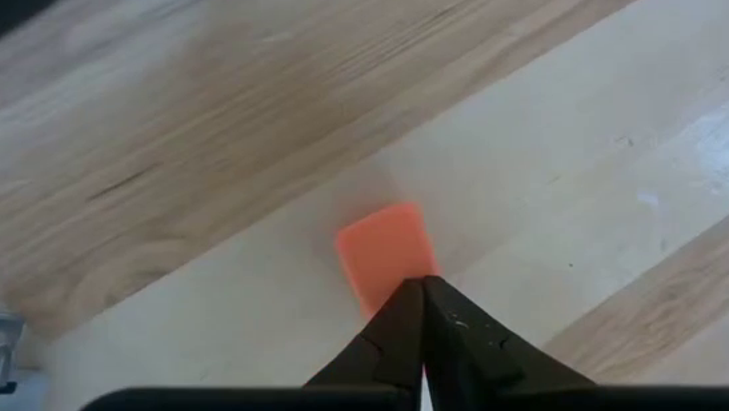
The camera sees the spot at (588, 170) at a depth of 4.4 in.
The camera sees the spot at (109, 119) at a depth of 3.2 in.
The camera sees the spot at (369, 244) at a depth of 3.9 in.
The camera sees the spot at (644, 228) at a depth of 4.8 in.
The camera sees the spot at (723, 374) at a depth of 6.3 in.
The camera sees the spot at (171, 236) at a depth of 3.6 in.
From the lens, the spot at (108, 283) is about 3.5 in away.
Between the spot at (171, 236) and the spot at (369, 244), the distance is 1.7 in.
